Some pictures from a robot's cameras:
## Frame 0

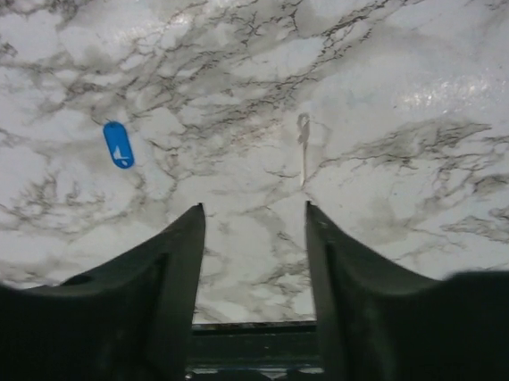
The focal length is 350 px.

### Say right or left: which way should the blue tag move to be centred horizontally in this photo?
right

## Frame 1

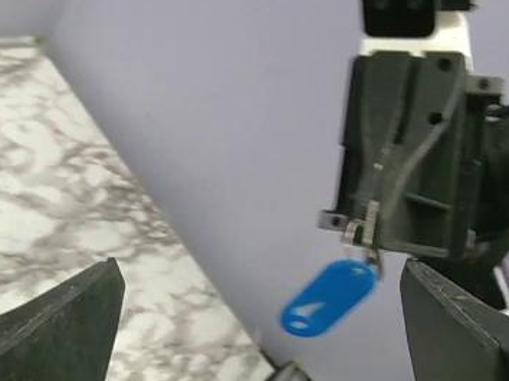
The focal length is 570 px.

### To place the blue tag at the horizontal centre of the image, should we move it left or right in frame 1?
left

